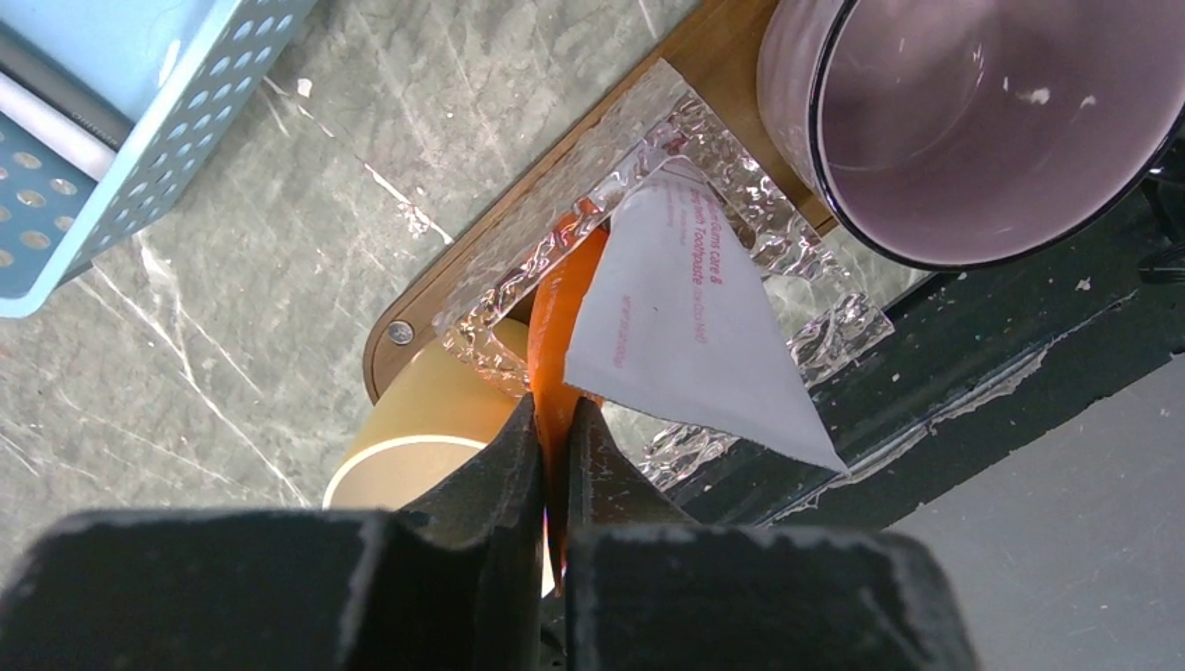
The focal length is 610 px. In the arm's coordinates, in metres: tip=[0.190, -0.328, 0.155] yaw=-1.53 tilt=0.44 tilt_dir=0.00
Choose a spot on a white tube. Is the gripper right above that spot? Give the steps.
White tube: pixel (678, 329)
Spot straight below the gripper: (574, 241)
Gap right in the image ~ 0.021 m
Gap up in the image ~ 0.033 m (as if seen from straight overhead; perspective puts the point's pixel below the landing spot)
Image right, in the arm's axes = (cos(yaw), sin(yaw)) = (cos(-1.53), sin(-1.53)) = (0.041, -0.999)
Image up, in the arm's axes = (-sin(yaw), cos(yaw)) = (0.999, 0.041)
Move = gap right * image right + gap up * image up = 0.021 * (0.041, -0.999) + 0.033 * (0.999, 0.041) = (0.034, -0.020) m
Goal = tip + move = (0.190, -0.328) + (0.034, -0.020) = (0.224, -0.348) m
Distance to move = sqrt(0.034**2 + (-0.020)**2) = 0.039 m
Lined up (within 0.02 m)? 0.039 >= 0.02, so no
